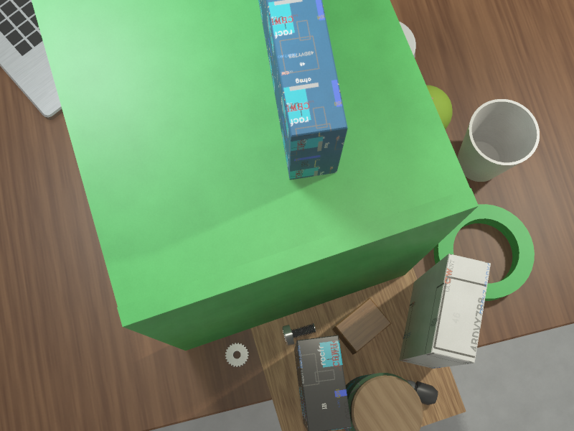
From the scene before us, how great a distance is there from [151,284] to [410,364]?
0.39 meters

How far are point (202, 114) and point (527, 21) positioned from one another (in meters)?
0.55

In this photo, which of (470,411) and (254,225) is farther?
(470,411)

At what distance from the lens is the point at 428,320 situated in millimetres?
648

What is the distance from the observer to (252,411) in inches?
58.76

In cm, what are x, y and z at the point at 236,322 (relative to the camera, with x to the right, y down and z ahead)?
(-5.1, 10.8, 68.0)

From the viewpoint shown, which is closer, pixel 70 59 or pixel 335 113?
pixel 335 113

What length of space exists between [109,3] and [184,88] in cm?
9.5

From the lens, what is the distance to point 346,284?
68.7cm

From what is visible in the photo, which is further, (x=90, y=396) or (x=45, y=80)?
(x=45, y=80)

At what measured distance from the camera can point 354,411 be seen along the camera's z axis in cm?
62.4

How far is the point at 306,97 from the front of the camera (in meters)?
0.42

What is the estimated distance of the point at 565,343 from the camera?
153.2 cm

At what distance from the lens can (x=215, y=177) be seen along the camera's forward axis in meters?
0.50

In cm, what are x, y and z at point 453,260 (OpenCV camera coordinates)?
(15.4, 4.1, 62.3)

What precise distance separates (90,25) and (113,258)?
0.613 ft

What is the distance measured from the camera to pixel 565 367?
59.81 inches

